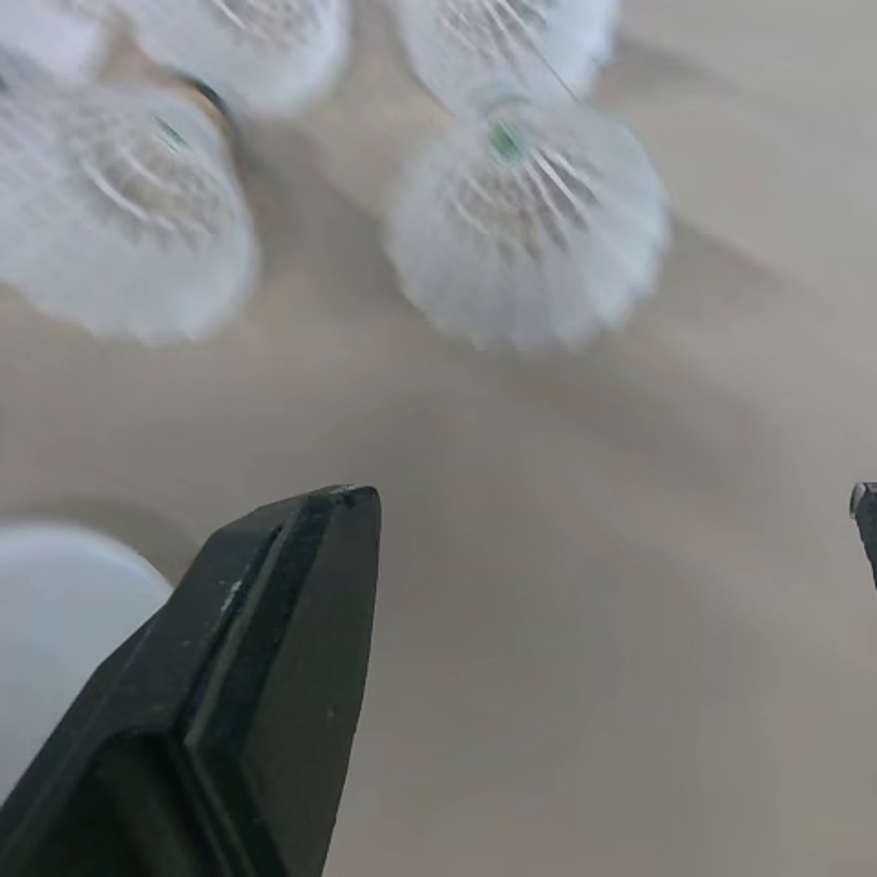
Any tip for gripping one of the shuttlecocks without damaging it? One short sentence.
Grip it lightly so the skirt doesn't get crushed or bent.
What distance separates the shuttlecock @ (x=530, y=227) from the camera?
Approximately 0.186 metres.
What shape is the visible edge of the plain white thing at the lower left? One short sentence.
Its visible edge is a smooth, rounded curve.
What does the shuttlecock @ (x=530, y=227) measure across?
Best guess: 0.070 metres.
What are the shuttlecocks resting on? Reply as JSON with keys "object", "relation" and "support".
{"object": "shuttlecocks", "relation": "on", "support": "beige surface"}
